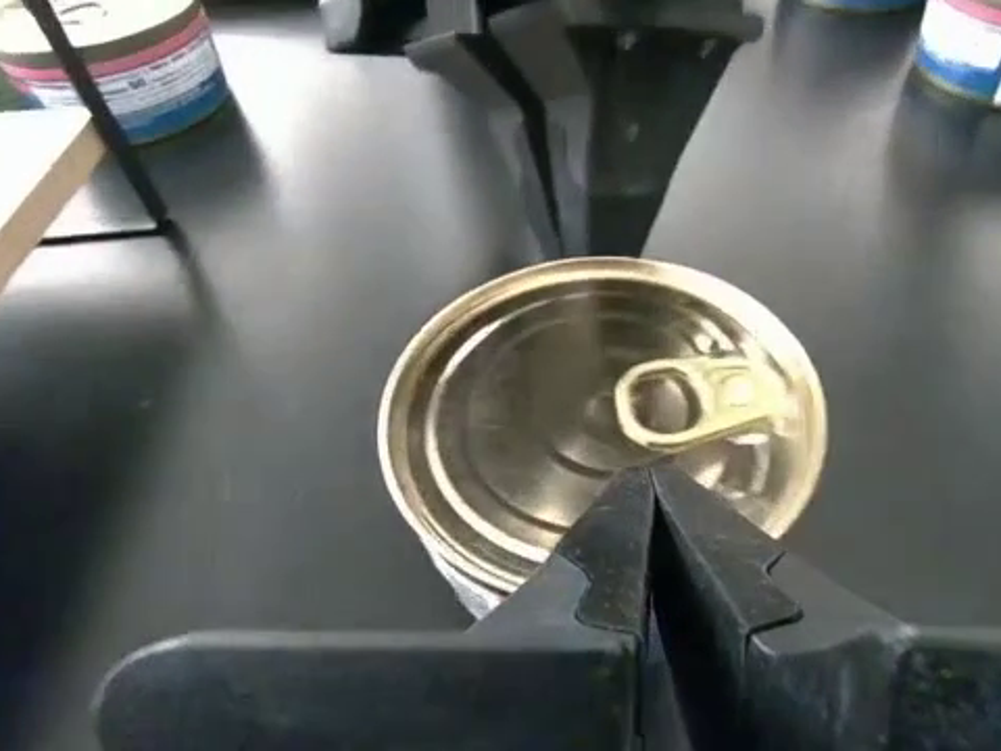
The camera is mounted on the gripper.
Please estimate the real-world length of the gold pull-tab lid, taking its longest visible dimension. 1.2 inches.
Estimate how far the can seen at (599, 366) lies from the gold pull-tab lid seen at (735, 384) in the physical scene. 1.1 inches.
